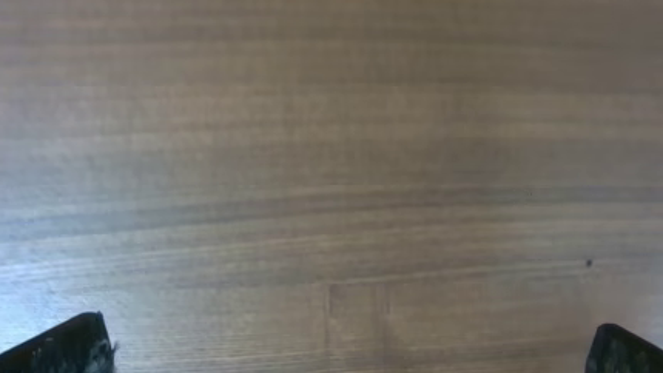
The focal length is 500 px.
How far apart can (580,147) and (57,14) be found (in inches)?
15.78

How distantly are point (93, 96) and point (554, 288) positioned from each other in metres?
0.340

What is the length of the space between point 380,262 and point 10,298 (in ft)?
0.722

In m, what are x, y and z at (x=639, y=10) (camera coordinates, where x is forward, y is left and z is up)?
(0.426, -0.276, 0.158)

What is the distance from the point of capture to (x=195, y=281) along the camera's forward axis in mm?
312

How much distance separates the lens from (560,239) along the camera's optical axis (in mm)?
343

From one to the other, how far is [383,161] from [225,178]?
0.355 feet

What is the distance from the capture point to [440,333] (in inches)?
12.36

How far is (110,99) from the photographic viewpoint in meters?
0.348

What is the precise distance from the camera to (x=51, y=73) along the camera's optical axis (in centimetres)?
35.1

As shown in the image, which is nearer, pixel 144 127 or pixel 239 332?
pixel 239 332

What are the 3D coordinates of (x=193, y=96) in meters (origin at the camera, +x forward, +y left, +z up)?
(0.355, 0.097, 0.064)

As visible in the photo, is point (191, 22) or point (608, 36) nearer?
point (191, 22)

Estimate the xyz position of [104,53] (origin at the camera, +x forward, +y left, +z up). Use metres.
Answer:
(0.360, 0.162, 0.095)

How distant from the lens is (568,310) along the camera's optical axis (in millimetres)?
326

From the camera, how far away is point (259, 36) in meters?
0.377

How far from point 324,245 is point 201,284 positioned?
3.13 inches

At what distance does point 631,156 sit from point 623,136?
0.68 inches

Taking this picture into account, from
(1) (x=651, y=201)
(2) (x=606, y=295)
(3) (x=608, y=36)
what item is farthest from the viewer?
(3) (x=608, y=36)

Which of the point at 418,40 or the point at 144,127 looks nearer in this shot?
the point at 144,127

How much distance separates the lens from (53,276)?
1.002 feet

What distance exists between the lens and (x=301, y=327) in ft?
1.011

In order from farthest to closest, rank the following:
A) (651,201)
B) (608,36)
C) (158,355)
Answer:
1. (608,36)
2. (651,201)
3. (158,355)
